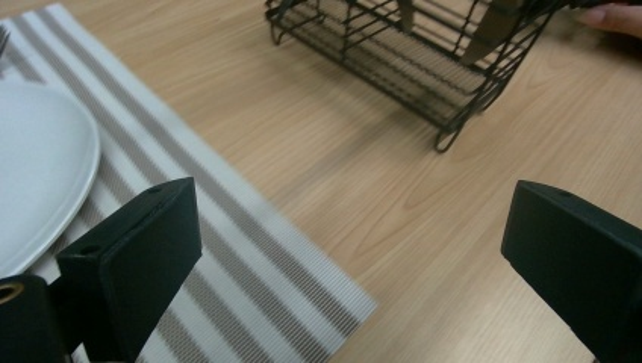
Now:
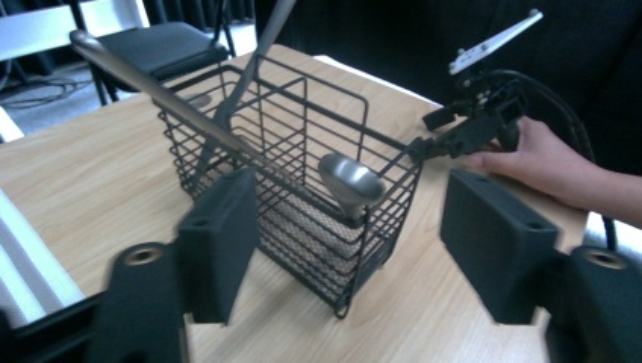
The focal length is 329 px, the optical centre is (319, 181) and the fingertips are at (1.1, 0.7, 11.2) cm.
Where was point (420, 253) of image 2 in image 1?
[522, 106]
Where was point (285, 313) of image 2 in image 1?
[381, 144]
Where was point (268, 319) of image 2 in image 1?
[363, 148]
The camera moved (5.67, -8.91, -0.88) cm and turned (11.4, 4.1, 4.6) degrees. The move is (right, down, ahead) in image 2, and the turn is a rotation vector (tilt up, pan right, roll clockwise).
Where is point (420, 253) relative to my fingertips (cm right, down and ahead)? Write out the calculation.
In image 1: (522, 106)
Lens distortion: small
Without the rotation = (522, 106) rotated by (-11.4, -4.1, -4.6) degrees = (482, 160)
Disparity in y = 160 − 253 = -93 px
Pixels from centre = 160 − 181 = -21 px
Depth = (focal length × move down − pixels from centre × move ahead) / disparity = (329 × (-8.91) − (-21) × (-0.88)) / (-93) = (-2931.39 − 18.48) / (-93) = -2949.87 / (-93) = 31.7 cm
Right of the camera = (x − centre x) × depth / focal length = (420 − 319) × 31.7 / 329 = 9.7 cm
Down from the camera = (y − centre y) × depth / focal length = (253 − 181) × 31.7 / 329 = 6.9 cm
From the fingertips = (right, down, depth) − fingertips = (9.7, 6.9, 31.7) − (1.1, 0.7, 11.2) = (8.6, 6.2, 20.5) cm
Is that point where the fingertips would close? no
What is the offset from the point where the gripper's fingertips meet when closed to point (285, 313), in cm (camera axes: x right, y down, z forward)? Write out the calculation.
In image 1: (381, 144)
Lens distortion: small
Without the rotation = (381, 144) rotated by (-11.4, -4.1, -4.6) degrees = (356, 206)
Disparity in y = 206 − 313 = -107 px
Pixels from centre = 206 − 181 = 25 px
Depth = (focal length × move down − pixels from centre × move ahead) / disparity = (329 × (-8.91) − 25 × (-0.88)) / (-107) = (-2931.39 − (-22)) / (-107) = -2909.39 / (-107) = 27.2 cm
Right of the camera ≈ -2.8 cm
Down from the camera ≈ 11.1 cm
From the fingertips = (right, down, depth) − fingertips = (-2.8, 11.1, 27.2) − (1.1, 0.7, 11.2) = (-3.9, 10.4, 16.0) cm
Is that point where the fingertips would close? no
